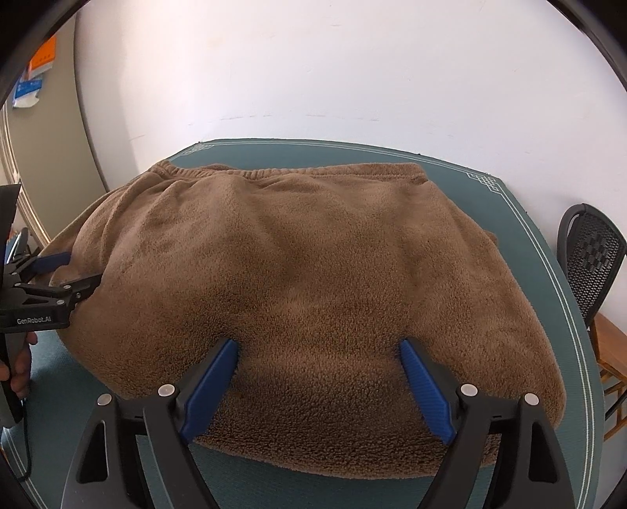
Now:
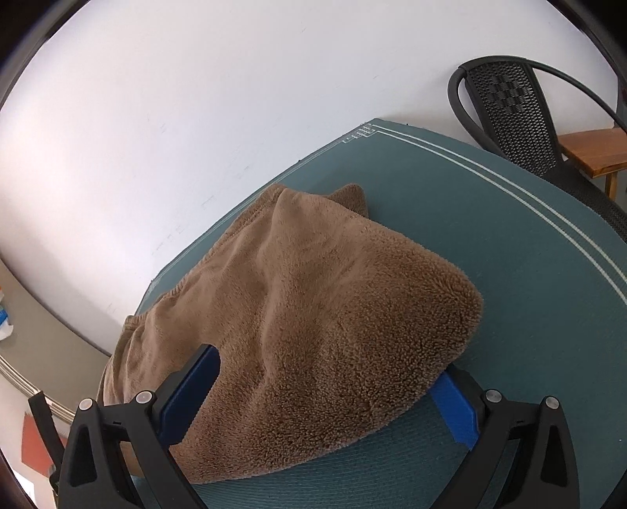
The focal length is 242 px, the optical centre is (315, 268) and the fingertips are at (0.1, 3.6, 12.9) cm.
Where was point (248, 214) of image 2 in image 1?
[383, 170]
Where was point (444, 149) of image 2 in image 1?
[547, 262]
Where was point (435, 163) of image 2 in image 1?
[538, 268]
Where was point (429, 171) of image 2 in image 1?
[533, 272]
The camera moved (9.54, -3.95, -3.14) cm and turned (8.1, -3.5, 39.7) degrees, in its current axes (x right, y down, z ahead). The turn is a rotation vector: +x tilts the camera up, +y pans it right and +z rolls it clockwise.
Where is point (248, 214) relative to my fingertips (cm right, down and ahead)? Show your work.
Match in image 1: (383, 170)
Lens distortion: small
With the camera's turn undone = (383, 170) rotated by (-8.1, 3.5, -39.7) degrees = (330, 181)
Parallax in x = 330 - 248 = 82 px
Pixels from centre = 330 - 315 = 15 px
Depth = (focal length * move right - pixels from centre * move ahead) / parallax = (242 * 9.54 - 15 * (-3.14)) / 82 = (2308.68 - (-47.1)) / 82 = 2355.78 / 82 = 28.7 cm
Right of the camera ~ -8.3 cm
Down from the camera ~ -6.8 cm
Offset = (right, down, depth) - fingertips = (-8.3, -6.8, 28.7) - (0.1, 3.6, 12.9) = (-8.4, -10.4, 15.8) cm
Between the fingers? no
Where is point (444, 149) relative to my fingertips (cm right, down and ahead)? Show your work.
Match in image 1: (547, 262)
Lens distortion: too large to triangulate
Estimated depth ~ 23.6 cm
Right of the camera ~ 15.7 cm
Down from the camera ~ -14.4 cm
Offset = (right, down, depth) - fingertips = (15.7, -14.4, 23.6) - (0.1, 3.6, 12.9) = (15.6, -18.0, 10.7) cm
Between the fingers? no
